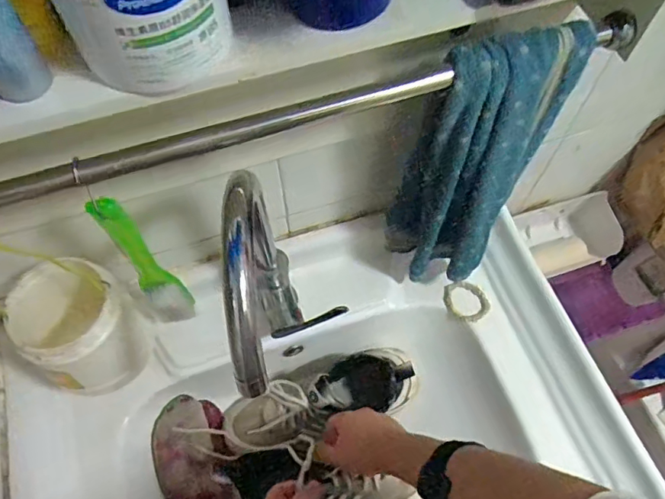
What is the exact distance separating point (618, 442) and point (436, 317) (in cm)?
25.6

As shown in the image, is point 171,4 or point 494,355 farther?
point 494,355

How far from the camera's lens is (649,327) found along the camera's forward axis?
0.948m

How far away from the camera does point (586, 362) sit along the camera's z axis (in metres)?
0.627

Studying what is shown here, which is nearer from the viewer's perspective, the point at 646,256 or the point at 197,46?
the point at 197,46

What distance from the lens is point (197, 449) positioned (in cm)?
69.2

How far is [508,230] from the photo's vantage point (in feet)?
2.323

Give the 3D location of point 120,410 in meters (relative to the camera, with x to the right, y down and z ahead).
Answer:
(-0.267, 0.202, 0.648)

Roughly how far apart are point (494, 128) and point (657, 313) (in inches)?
26.59

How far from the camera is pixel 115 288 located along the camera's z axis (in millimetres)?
537

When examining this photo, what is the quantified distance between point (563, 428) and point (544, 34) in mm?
463

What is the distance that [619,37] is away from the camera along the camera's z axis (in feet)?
1.391

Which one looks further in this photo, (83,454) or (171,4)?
(83,454)

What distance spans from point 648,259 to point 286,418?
667mm

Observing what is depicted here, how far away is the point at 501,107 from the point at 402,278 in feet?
1.059

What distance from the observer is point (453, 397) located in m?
0.701

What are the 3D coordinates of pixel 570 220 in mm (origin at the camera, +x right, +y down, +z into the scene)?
(418, -51, 905)

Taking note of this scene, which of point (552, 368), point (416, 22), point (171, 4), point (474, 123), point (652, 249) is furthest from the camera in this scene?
point (652, 249)

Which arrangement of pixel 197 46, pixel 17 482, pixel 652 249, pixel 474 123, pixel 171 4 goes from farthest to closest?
pixel 652 249 > pixel 17 482 > pixel 474 123 > pixel 197 46 > pixel 171 4

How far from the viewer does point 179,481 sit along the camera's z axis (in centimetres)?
64.8

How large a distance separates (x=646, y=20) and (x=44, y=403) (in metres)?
0.725

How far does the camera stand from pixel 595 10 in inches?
17.06

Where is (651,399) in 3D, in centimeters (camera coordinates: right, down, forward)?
(60.4, 28.4, 97.7)
